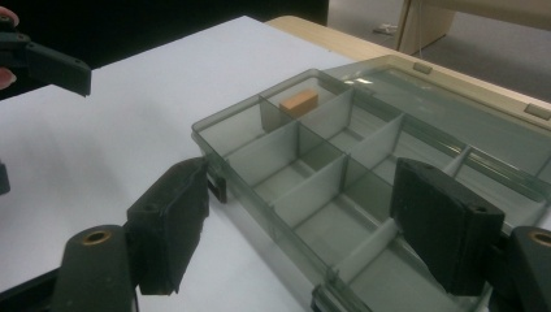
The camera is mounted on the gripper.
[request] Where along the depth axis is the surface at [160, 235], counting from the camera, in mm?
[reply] Close to 67 millimetres.
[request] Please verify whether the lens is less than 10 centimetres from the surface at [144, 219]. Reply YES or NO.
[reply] YES
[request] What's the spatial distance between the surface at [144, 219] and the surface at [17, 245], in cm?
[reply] 20.6 centimetres or so.
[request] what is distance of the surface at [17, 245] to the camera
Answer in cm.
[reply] Approximately 19.8 centimetres.
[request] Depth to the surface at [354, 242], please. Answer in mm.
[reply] 185 millimetres.
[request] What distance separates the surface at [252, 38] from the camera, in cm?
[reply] Its depth is about 42.4 centimetres.
